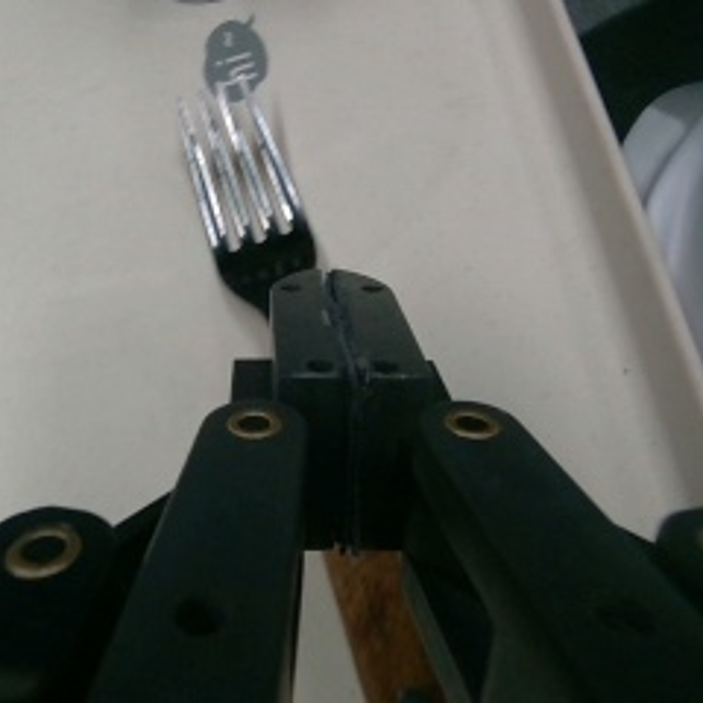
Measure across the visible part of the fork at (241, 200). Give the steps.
Actual span ≈ 2.5 cm
Opposite edges: (199, 214), (293, 183)
Apparent span = √((293 - 199)² + (214 - 183)²) = 99 px
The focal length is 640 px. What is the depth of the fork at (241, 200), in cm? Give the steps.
Depth = focal length × actual span / apparent span = 640 × 2.5 / 99 = 16.2 cm
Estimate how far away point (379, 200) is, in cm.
15.4
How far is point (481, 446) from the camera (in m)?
0.073
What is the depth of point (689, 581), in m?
0.058
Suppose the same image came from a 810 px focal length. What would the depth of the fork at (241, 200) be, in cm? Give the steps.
Depth = focal length × actual span / apparent span = 810 × 2.5 / 99 = 20.5 cm
